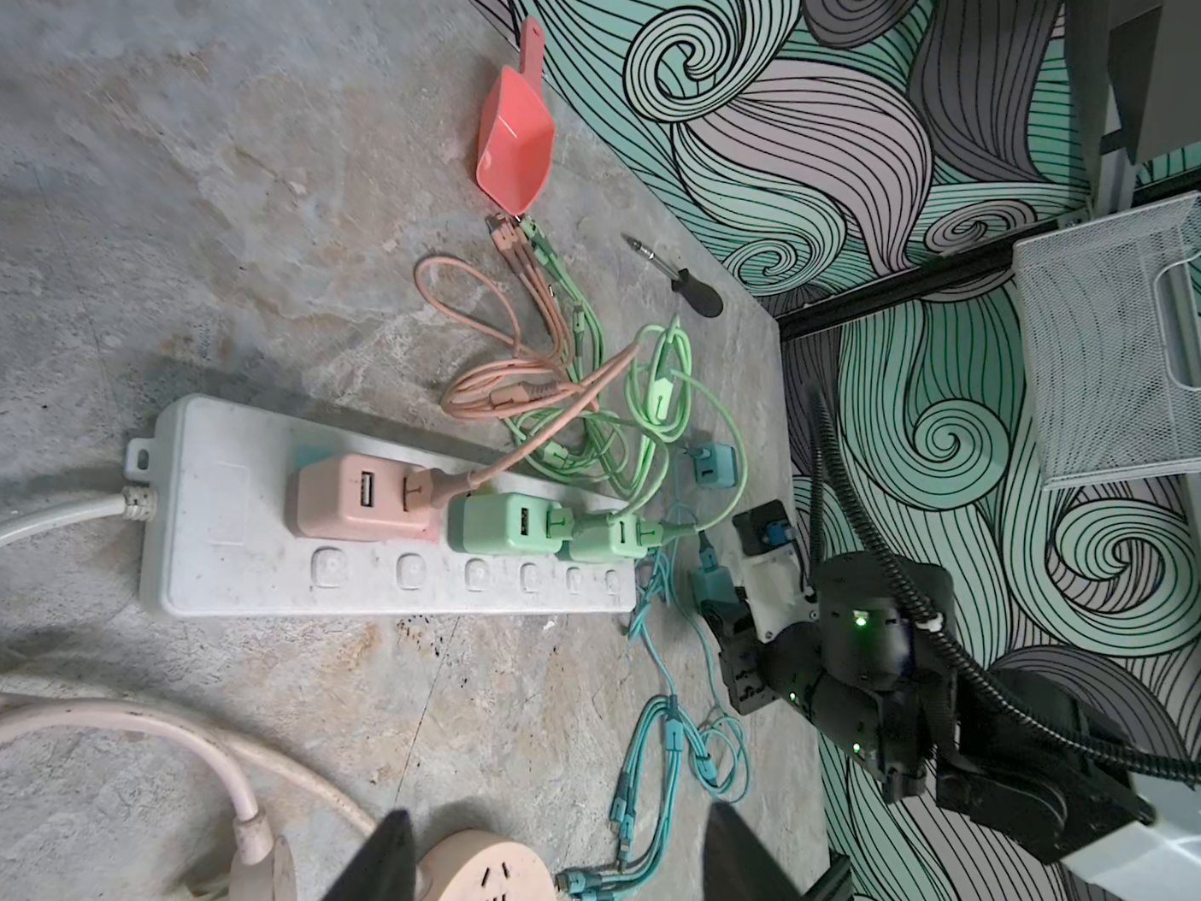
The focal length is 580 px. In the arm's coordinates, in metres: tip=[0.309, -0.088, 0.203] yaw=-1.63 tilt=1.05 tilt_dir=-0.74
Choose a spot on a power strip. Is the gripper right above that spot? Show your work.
Power strip: pixel (223, 557)
Going straight down, the gripper lands at: (206, 752)
Offset right in the picture ≈ -0.003 m
Offset up in the picture ≈ 0.064 m
Picture right, in the arm's axes = (cos(yaw), sin(yaw)) = (cos(-1.63), sin(-1.63)) = (-0.059, -0.998)
Picture up, in the arm's axes = (-sin(yaw), cos(yaw)) = (0.998, -0.059)
Move = offset right * picture right + offset up * picture up = -0.003 * (-0.059, -0.998) + 0.064 * (0.998, -0.059) = (0.064, -0.001) m
Goal = tip + move = (0.309, -0.088) + (0.064, -0.001) = (0.373, -0.089) m
Length of the move = sqrt(0.064^2 + (-0.001)^2) = 0.064 m
Lined up (within 0.02 m)? 0.064 >= 0.02, so no
